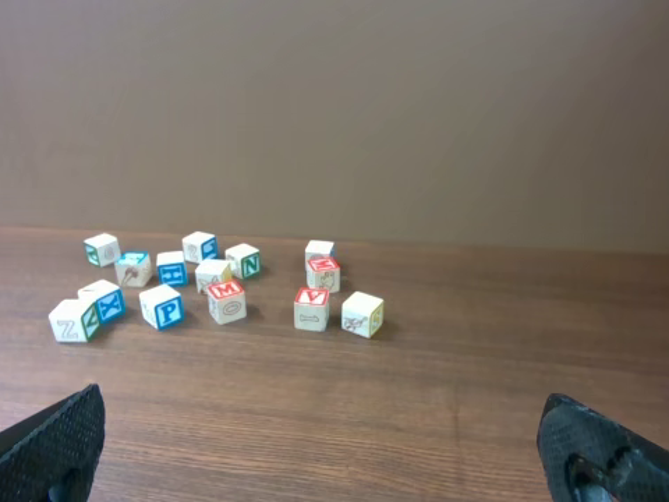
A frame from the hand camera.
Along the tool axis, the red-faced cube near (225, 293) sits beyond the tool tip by 0.315 metres.
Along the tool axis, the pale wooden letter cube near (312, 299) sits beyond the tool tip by 0.306 metres.
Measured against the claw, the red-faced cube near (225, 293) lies left.
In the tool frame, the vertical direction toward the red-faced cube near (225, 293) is down.
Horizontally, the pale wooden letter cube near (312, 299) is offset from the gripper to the left.
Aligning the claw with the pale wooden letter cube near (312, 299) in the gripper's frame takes 0.011 metres left and 0.154 metres down.
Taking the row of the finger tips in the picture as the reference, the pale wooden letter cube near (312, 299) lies above it.
